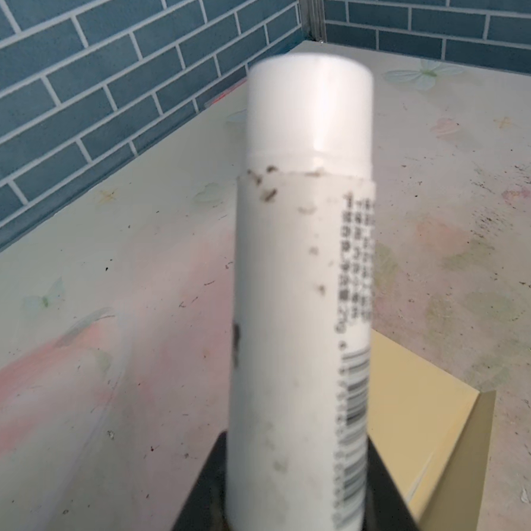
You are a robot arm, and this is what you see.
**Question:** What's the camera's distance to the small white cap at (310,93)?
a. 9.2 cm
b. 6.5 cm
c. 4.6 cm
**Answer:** b.

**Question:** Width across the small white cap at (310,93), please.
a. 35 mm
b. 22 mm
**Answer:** b.

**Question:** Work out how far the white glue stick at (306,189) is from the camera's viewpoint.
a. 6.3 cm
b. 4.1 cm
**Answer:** a.

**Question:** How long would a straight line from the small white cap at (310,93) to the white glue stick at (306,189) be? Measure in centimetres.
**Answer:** 1.5 cm

